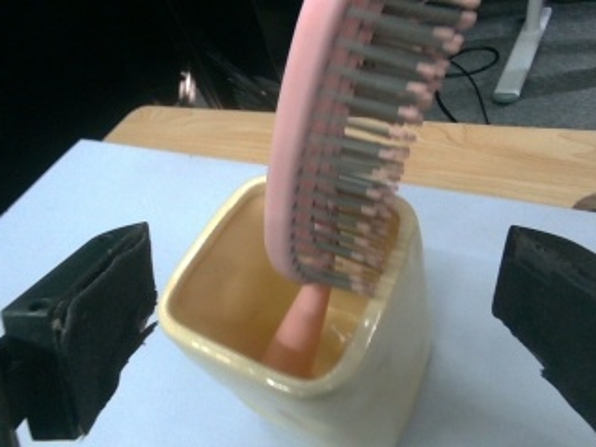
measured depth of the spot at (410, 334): 0.158 m
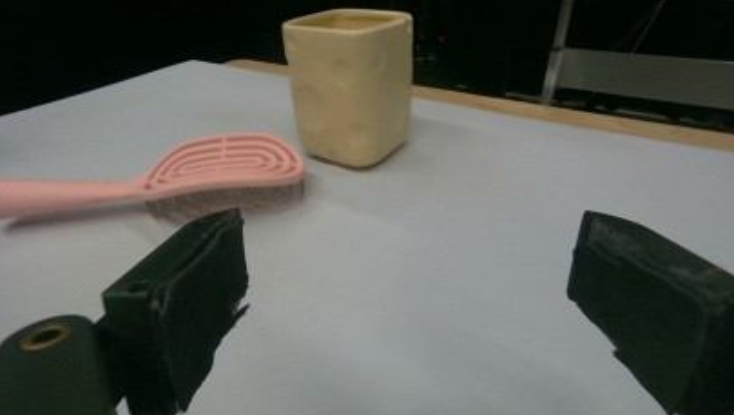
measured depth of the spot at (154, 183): 0.275 m
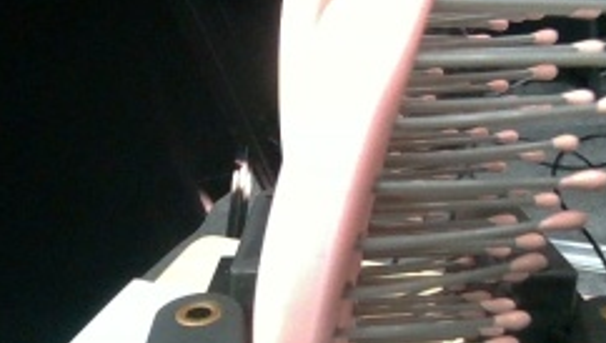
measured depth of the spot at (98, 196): 1.244 m
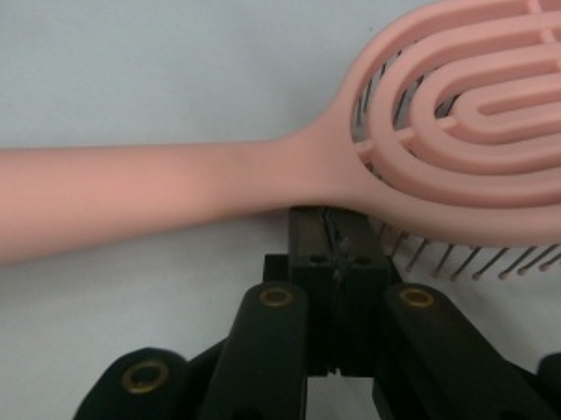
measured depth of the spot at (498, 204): 0.074 m
